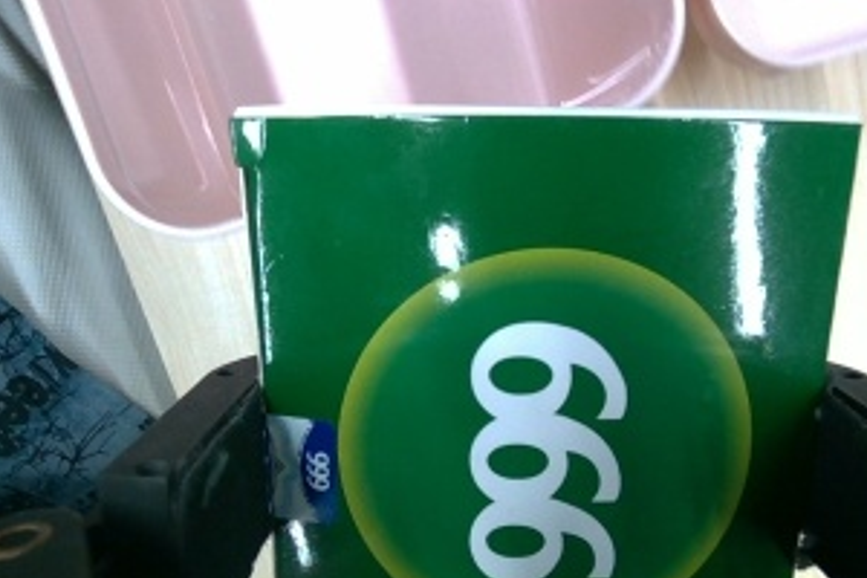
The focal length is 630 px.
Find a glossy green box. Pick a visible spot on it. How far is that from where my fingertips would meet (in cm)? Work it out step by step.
Where the fingertips would meet: pixel (519, 380), depth ~ 11.2 cm
Glossy green box: pixel (544, 278), depth ~ 7.6 cm
Forward = object depth - fingertip depth = 7.6 - 11.2 = -3.6 cm
Right of the fingertips ~ 0.0 cm
Down from the fingertips ~ -1.4 cm
Total distance = sqrt(forward**2 + right**2 + down**2) = sqrt((-3.6)**2 + 0.0**2 + (-1.4)**2) = 3.9 cm
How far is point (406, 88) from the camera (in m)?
0.278
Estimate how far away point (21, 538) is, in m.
0.062
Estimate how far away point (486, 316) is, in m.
0.077
